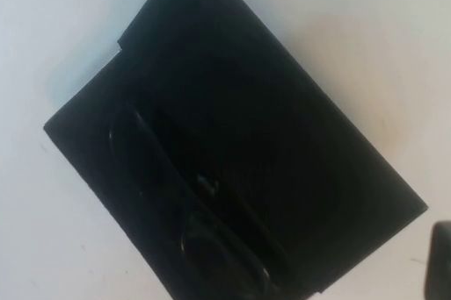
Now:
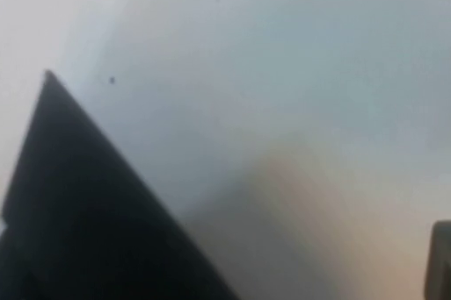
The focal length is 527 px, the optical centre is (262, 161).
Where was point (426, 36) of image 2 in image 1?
out of view
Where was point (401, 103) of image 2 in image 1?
[396, 18]
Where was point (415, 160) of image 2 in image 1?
[400, 52]
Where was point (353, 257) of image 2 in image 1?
[356, 106]
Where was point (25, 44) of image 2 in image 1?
out of view
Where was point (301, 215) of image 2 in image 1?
[325, 80]
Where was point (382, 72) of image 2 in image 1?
out of view
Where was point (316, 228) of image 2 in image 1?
[334, 88]
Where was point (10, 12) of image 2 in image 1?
out of view
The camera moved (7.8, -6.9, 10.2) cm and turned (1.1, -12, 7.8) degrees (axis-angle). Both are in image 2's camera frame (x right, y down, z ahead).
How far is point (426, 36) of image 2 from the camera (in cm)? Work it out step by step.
Match in image 1: out of view, so can't triangulate
Depth by eye ≈ 17.3 cm
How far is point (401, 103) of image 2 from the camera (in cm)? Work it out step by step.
Match in image 1: (396, 18)
Lens distortion: small
Without the rotation = (396, 18) rotated by (-1.1, 12, -7.8) degrees = (498, -7)
Disparity in y = -7 − 103 = -110 px
Pixels from centre = -7 − 161 = -168 px
Depth = (focal length × move down − pixels from centre × move ahead) / disparity = (527 × (-6.9) − (-168) × 10.2) / (-110) = (-3636.3 − (-1713.6)) / (-110) = -1922.7 / (-110) = 17.5 cm
